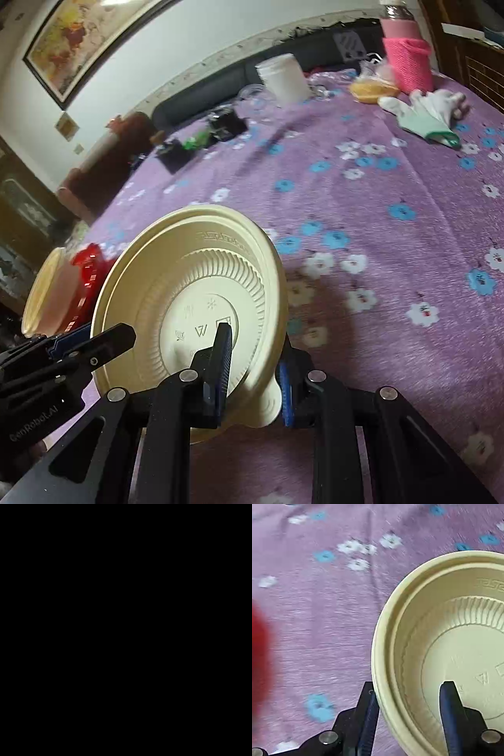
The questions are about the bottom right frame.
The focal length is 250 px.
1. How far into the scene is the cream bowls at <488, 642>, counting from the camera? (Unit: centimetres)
16.1
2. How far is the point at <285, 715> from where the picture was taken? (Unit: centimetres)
17.7
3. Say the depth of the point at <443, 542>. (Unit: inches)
11.3
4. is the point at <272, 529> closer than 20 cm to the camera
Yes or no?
no
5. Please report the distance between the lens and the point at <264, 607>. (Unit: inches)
9.4
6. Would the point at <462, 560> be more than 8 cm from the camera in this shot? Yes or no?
yes
